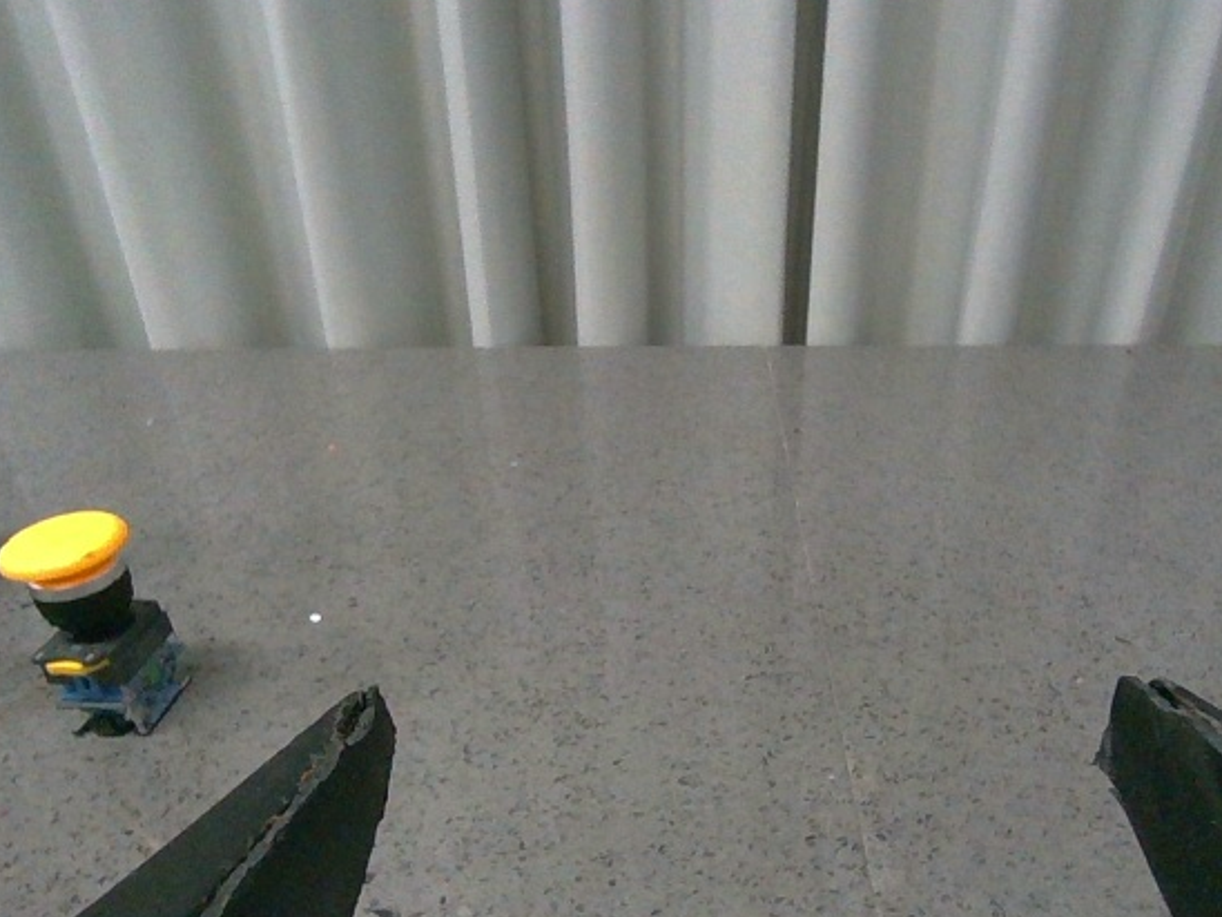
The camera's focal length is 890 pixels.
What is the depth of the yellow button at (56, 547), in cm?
28.7
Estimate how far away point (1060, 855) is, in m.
0.274
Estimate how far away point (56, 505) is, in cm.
47.3
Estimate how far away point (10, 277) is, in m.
0.691
